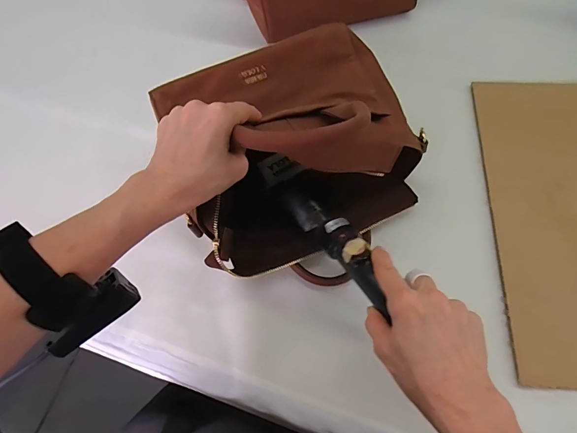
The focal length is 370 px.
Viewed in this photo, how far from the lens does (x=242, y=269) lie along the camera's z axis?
0.393m

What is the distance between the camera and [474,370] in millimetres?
238

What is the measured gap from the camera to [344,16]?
0.558m

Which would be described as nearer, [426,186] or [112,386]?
[426,186]

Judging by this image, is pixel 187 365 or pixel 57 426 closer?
pixel 187 365

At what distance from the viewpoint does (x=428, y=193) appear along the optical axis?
0.447 m

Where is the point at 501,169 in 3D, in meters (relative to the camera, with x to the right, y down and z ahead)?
(0.279, -0.062, 0.486)

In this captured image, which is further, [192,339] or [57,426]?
[57,426]

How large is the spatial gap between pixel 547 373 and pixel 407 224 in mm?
206

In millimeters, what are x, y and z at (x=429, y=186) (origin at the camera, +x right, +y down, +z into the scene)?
(171, -37, 450)

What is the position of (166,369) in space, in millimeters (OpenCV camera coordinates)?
(-131, 164, 397)

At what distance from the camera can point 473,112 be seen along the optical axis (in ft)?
1.679

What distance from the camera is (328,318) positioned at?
40.7 cm

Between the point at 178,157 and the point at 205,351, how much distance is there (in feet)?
0.716

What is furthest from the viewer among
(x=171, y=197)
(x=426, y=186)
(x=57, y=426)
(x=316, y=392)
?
(x=57, y=426)

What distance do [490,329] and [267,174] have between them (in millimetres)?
305

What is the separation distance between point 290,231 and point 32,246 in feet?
0.845

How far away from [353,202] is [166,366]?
0.279 m

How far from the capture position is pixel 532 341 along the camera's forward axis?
399mm

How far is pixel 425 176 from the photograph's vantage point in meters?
0.457

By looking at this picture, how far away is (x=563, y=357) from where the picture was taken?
1.269ft

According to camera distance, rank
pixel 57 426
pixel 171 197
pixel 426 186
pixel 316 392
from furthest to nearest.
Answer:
pixel 57 426 > pixel 426 186 > pixel 316 392 > pixel 171 197

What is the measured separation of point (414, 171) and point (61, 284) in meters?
0.388
